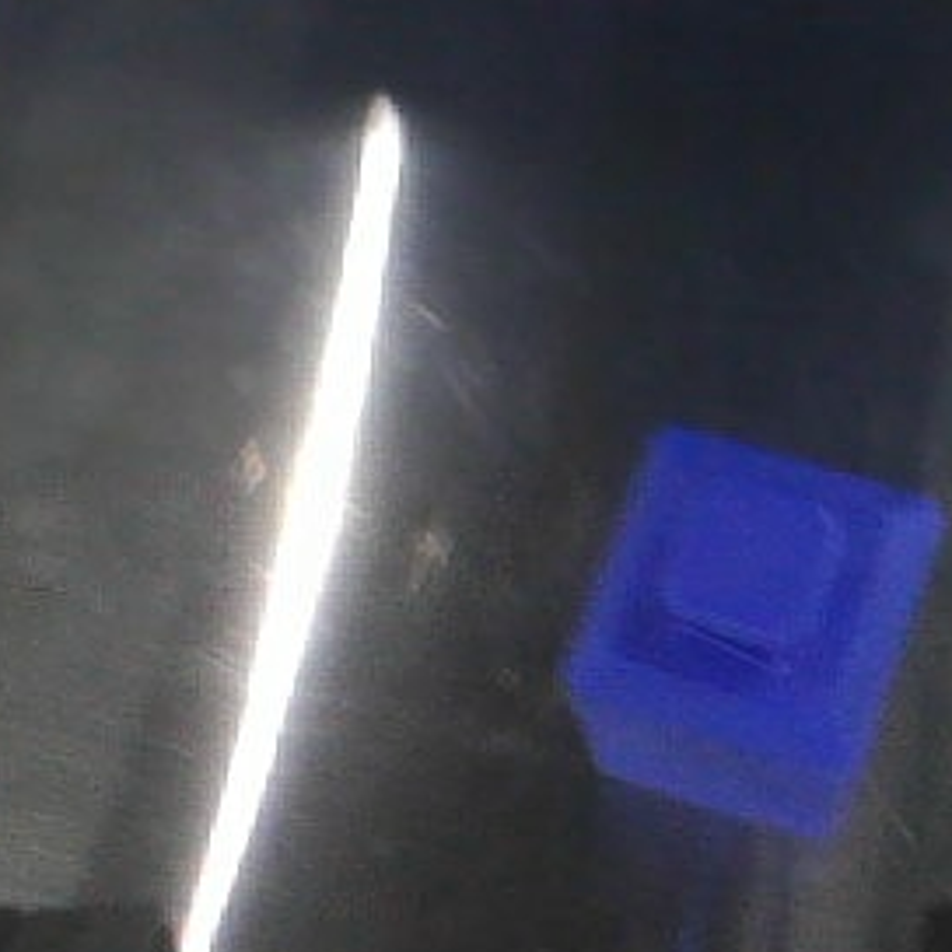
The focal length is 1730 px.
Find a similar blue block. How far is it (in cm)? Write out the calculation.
Position in the image: (761, 593)
Edge pixels: (600, 578), (891, 678)
Apparent span = sqrt((891 - 600)^2 + (678 - 578)^2) = 308 px
True span ≈ 4.5 cm
Depth = focal length * true span / apparent span = 1730 * 4.5 / 308 = 25.3 cm
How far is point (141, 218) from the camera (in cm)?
36.8
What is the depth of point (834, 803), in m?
0.31
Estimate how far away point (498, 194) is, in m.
0.36
